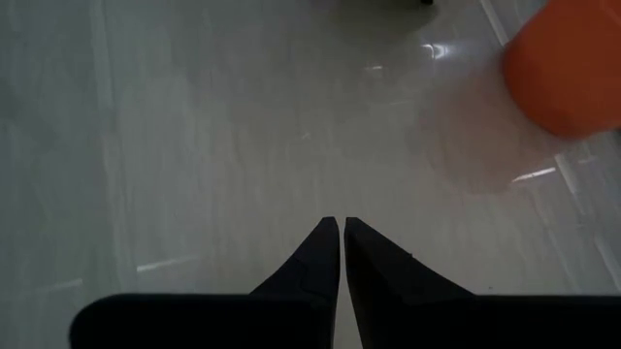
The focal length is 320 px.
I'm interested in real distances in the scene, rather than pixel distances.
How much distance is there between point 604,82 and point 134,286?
308 millimetres

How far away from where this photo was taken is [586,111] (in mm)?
227

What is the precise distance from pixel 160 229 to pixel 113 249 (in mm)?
24

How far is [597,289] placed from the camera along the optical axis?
8.86 inches

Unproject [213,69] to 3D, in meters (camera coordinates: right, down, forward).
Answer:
(-0.067, -0.071, 0.209)

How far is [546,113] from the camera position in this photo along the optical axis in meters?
0.250

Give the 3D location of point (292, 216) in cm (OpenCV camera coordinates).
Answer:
(-1.3, 2.5, 19.0)

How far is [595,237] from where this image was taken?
0.240 metres

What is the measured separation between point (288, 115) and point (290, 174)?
41mm

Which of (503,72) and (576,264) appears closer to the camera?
(576,264)

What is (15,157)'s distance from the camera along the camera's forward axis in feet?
0.540

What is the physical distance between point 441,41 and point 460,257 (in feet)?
0.595

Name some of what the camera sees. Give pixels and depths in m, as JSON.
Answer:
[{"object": "orange bucket", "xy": [569, 63], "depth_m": 0.215}]

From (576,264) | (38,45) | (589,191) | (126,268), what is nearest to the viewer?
(126,268)

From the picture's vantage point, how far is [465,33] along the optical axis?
280 mm

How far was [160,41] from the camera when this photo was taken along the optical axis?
206mm

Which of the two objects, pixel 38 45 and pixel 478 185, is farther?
pixel 478 185

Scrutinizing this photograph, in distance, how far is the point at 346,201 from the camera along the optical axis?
0.662 ft
